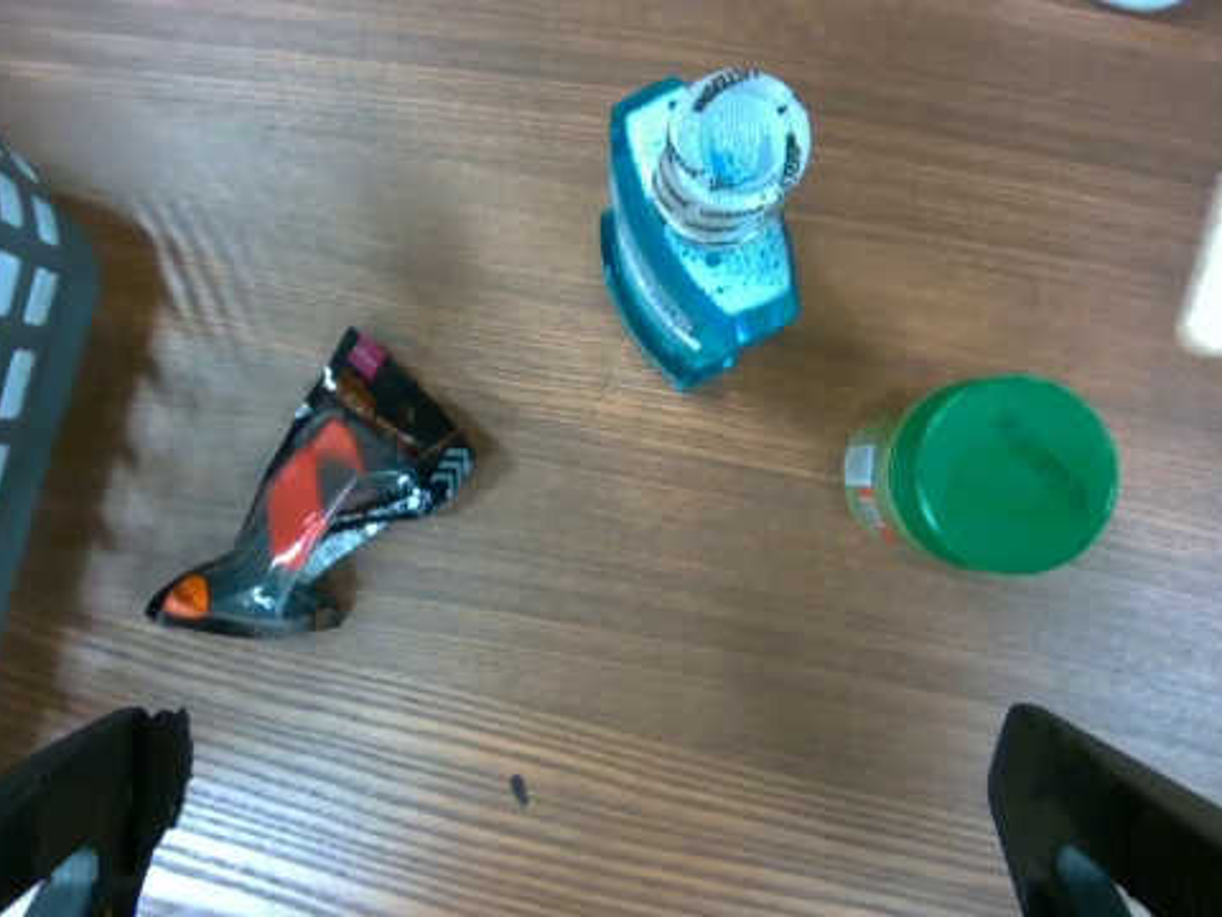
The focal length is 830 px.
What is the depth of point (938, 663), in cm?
34.6
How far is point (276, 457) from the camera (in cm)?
35.3
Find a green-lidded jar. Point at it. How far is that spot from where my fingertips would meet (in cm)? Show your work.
Where the fingertips would meet: pixel (573, 752), depth ≈ 9.5 cm
Green-lidded jar: pixel (978, 475), depth ≈ 26.4 cm
Ahead = object depth - fingertip depth = 26.4 - 9.5 = 16.9 cm
Right of the fingertips ≈ 12.8 cm
Down from the fingertips ≈ -2.9 cm
Distance = √(ahead² + right² + down²) = √(16.9² + 12.8² + (-2.9)²) = 21.4 cm
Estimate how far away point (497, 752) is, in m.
0.348
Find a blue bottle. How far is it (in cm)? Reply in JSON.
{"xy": [709, 138], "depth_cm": 17.5}
